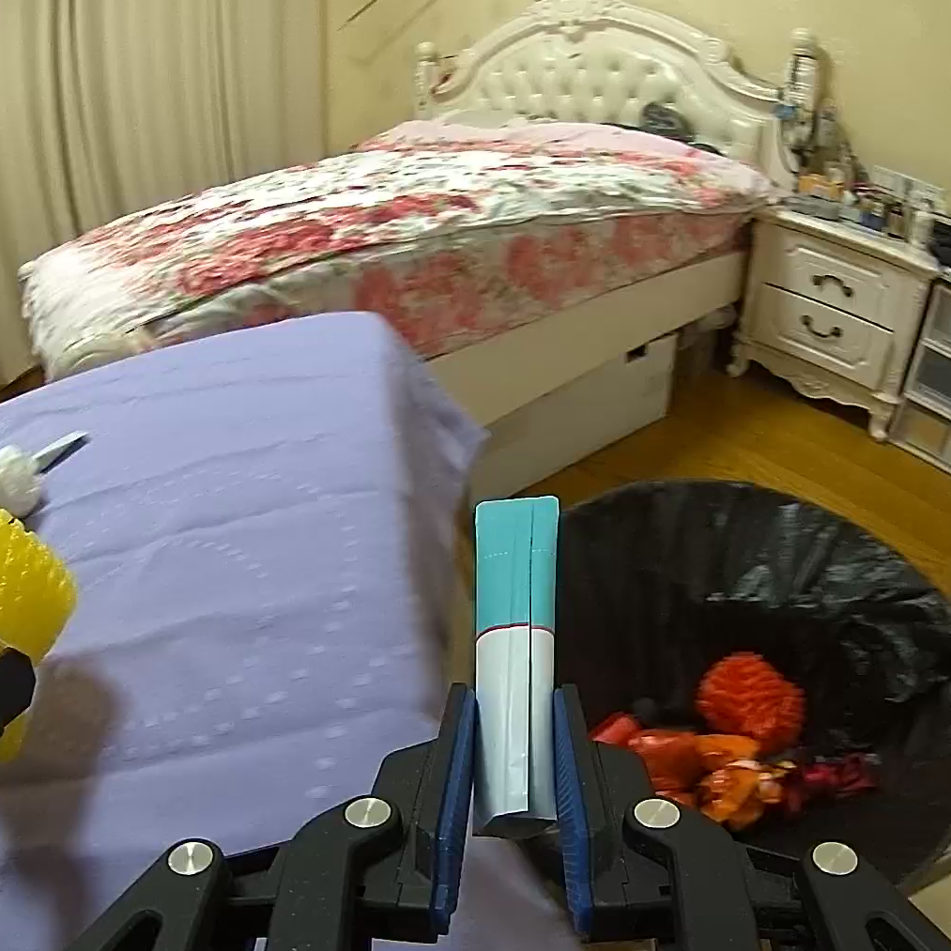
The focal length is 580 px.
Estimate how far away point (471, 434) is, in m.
0.440
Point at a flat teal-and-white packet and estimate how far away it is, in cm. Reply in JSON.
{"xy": [513, 650], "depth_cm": 12.6}
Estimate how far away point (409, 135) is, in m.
1.866
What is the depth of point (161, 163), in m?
1.857
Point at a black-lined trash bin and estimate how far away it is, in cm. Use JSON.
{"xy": [841, 556], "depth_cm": 31.8}
